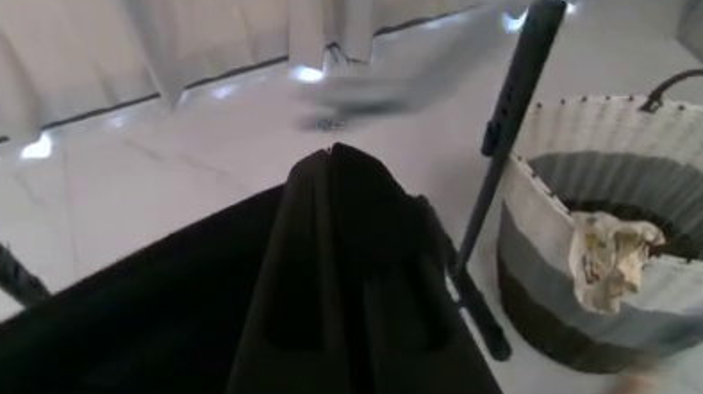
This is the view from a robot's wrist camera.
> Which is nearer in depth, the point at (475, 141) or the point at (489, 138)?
The point at (489, 138)
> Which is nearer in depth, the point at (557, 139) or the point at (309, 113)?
The point at (557, 139)
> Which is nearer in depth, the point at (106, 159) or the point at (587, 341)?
The point at (587, 341)
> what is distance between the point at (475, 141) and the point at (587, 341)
60.3cm
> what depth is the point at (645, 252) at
82.0cm
